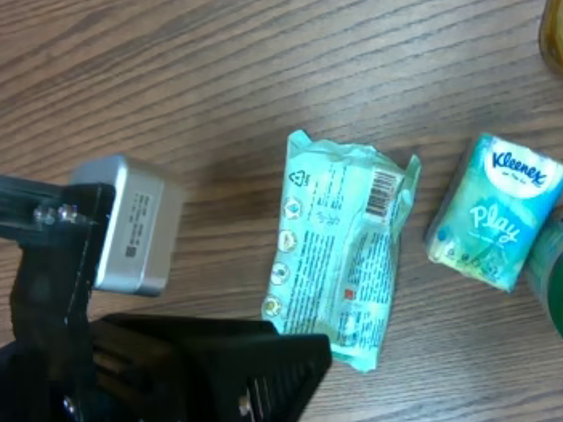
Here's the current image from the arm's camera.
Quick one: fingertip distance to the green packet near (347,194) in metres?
About 0.20 m.

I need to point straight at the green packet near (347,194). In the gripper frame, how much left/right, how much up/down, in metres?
Right 0.01 m, down 0.06 m.

